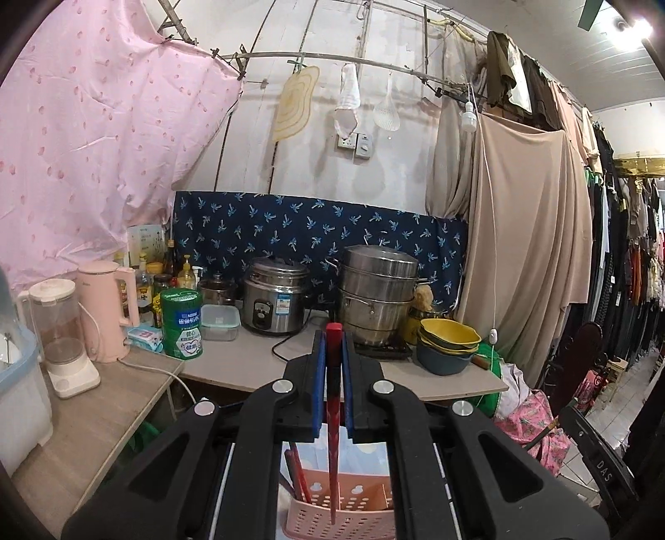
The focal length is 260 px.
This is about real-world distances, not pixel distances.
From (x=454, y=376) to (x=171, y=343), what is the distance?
3.015 ft

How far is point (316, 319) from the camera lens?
1134mm

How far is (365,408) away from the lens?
2.78 inches

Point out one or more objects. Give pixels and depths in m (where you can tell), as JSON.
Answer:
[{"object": "rice cooker", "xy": [277, 297], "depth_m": 0.862}, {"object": "pink perforated utensil basket", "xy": [353, 513]}, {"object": "pink kettle", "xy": [108, 312]}, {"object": "blender", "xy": [62, 337]}, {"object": "steel steamer pot", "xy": [376, 291], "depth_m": 0.803}, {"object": "counter", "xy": [258, 366], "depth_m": 0.693}]

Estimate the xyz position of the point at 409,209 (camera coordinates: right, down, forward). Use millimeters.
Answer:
(395, -310, 1269)

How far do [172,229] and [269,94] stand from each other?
2.777 feet

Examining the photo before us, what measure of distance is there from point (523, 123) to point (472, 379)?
138.7 cm

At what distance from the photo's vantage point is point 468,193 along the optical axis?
1104 millimetres

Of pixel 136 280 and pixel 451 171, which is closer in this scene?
pixel 136 280

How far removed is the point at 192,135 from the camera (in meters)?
0.913

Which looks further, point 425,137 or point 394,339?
point 425,137

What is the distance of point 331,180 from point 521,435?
143.8 cm

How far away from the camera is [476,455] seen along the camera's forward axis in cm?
4.1

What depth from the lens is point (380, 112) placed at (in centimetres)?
96.9

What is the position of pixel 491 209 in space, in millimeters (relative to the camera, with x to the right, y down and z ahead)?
(745, -284, 1016)

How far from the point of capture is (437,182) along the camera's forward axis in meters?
1.196

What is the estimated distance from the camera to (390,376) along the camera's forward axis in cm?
75.0

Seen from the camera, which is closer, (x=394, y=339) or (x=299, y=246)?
(x=394, y=339)
